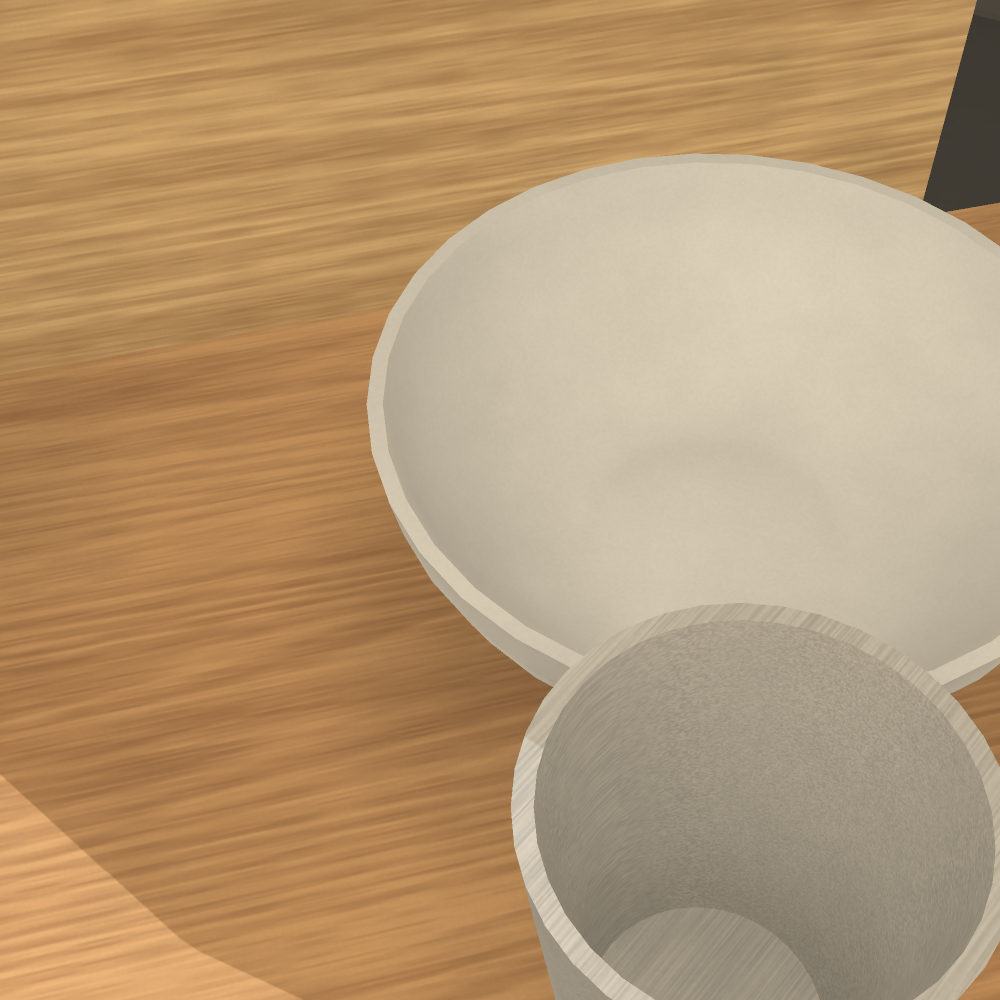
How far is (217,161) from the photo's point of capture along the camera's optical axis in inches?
28.23

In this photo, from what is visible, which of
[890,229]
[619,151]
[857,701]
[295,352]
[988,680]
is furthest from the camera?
[619,151]

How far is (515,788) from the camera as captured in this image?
0.680 ft

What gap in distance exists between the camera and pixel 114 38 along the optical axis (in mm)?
657

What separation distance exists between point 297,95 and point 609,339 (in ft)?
1.31

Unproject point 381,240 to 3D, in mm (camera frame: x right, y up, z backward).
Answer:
(-59, 129, -777)

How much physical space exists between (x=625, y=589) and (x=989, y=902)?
13.1 centimetres

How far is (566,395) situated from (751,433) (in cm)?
4.2

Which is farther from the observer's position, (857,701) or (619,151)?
(619,151)

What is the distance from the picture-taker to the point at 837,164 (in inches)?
32.02

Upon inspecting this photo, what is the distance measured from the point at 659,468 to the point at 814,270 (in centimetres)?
5.5

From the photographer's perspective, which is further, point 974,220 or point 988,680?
point 974,220

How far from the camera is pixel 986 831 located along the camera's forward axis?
0.675 feet

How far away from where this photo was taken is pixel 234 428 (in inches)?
13.86

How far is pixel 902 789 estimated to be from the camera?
0.23m

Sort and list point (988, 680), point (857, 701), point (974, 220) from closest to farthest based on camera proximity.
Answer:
1. point (857, 701)
2. point (988, 680)
3. point (974, 220)

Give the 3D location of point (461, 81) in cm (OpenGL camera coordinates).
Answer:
(-1.8, 19.1, -71.6)

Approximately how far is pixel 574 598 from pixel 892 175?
1.903ft

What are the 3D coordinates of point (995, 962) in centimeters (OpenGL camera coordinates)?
(8.7, -8.1, -27.4)

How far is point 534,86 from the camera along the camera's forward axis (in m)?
0.73

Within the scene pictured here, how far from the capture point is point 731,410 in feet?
1.14

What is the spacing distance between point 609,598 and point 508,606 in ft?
0.08

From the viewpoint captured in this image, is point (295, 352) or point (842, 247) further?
point (295, 352)
